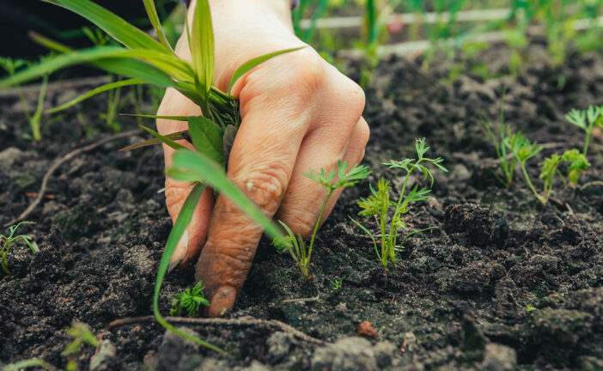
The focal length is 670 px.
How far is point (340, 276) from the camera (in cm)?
25.4
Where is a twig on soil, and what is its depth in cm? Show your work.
Position in the image: (226, 324)
Edges: (111, 322), (324, 343)
Size in the image = sqrt((324 - 111)**2 + (343 - 322)**2) = 214 px
True size ~ 7.2 cm
Depth = focal length * true size / size in the image = 670 * 7.2 / 214 = 22.5 cm
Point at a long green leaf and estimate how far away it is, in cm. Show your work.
Position in the image: (167, 258)
Edges: (175, 332), (197, 183)
Size in the image = sqrt((197 - 175)**2 + (332 - 183)**2) = 151 px
True size ~ 4.8 cm
Depth = focal length * true size / size in the image = 670 * 4.8 / 151 = 21.3 cm
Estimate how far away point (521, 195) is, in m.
0.317
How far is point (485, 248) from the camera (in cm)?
27.3
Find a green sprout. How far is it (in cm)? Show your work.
Position in the image: (399, 207)
Edges: (375, 252), (423, 138)
Size in the image = sqrt((423 - 375)**2 + (252 - 138)**2) = 124 px
True size ~ 4.5 cm
Depth = focal length * true size / size in the image = 670 * 4.5 / 124 = 24.3 cm
